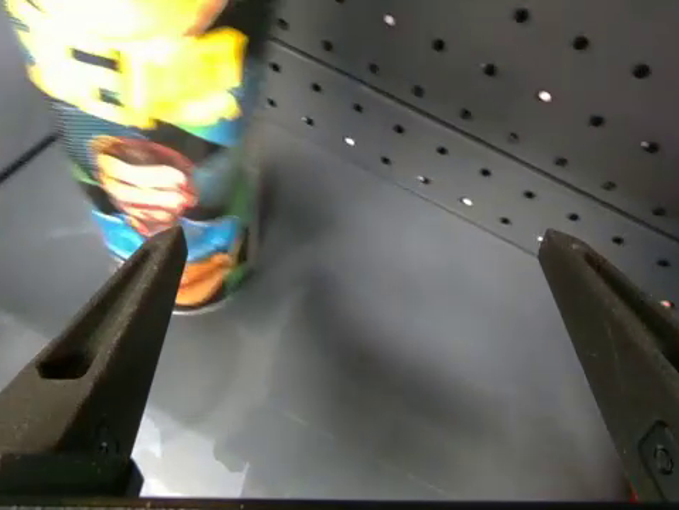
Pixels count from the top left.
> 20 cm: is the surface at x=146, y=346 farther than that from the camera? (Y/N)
N
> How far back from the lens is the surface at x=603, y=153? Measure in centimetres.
21.7 cm
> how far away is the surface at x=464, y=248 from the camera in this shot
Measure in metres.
0.282 m
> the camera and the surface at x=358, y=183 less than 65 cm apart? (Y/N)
Y
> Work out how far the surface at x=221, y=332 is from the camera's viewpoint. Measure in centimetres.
22.7 cm
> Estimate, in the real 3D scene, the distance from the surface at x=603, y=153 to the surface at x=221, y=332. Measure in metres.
0.201 m
